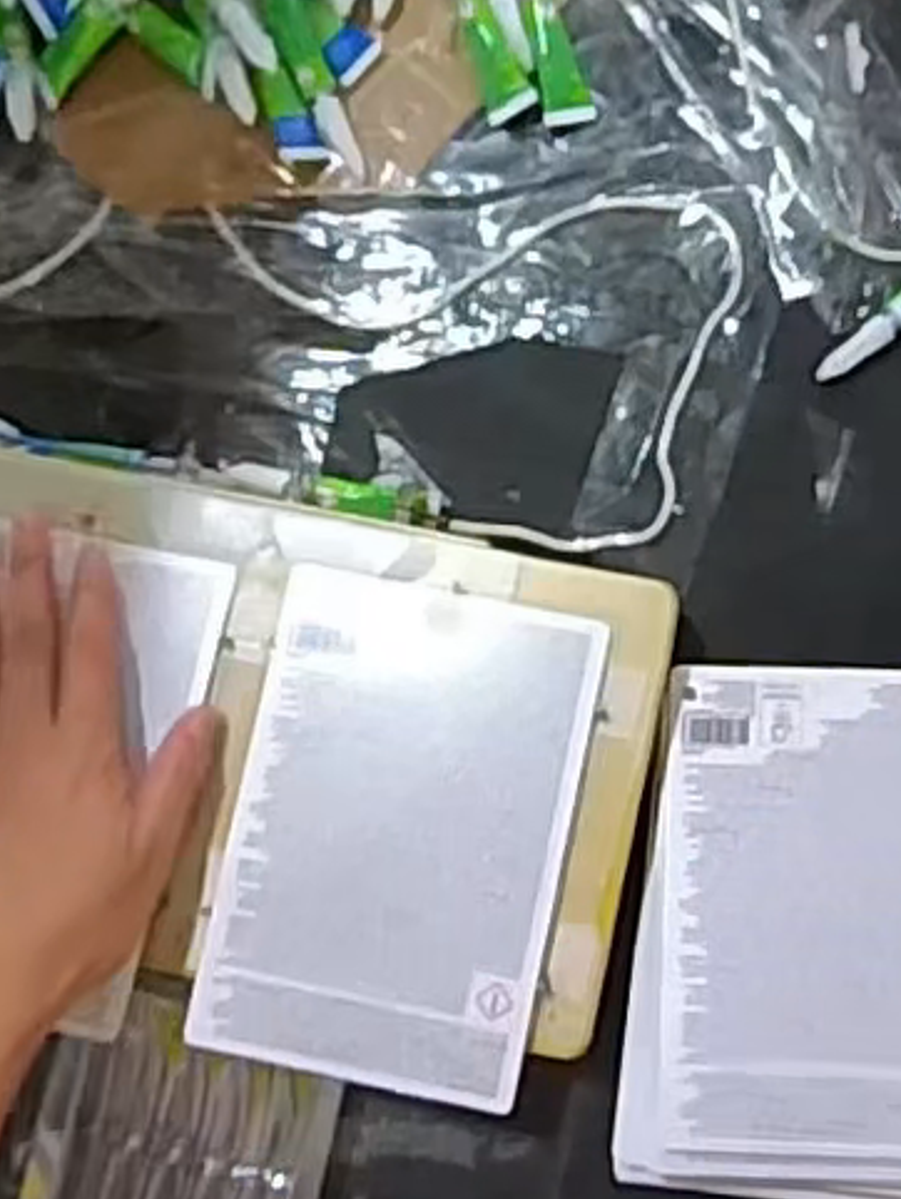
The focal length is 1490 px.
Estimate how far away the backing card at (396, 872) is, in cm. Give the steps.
Opposite edges: (455, 591), (347, 1085)
Real span ≈ 17.4 cm
Span in pixels = √((455 - 347)² + (1085 - 591)²) = 506 px
Distance = focal length × real span / span in pixels = 1490 × 17.4 / 506 = 51.2 cm
